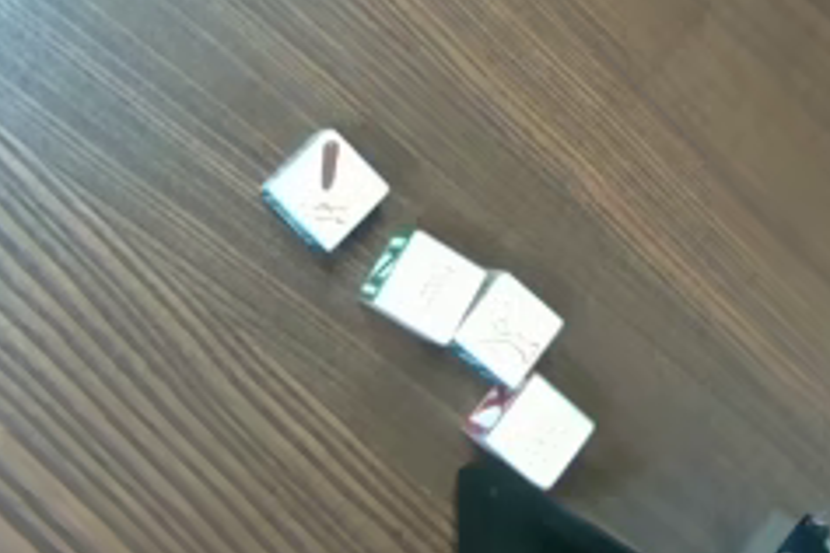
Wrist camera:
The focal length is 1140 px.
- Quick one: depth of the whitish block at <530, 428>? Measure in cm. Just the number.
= 39.8
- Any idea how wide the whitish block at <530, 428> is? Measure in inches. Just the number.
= 1.4
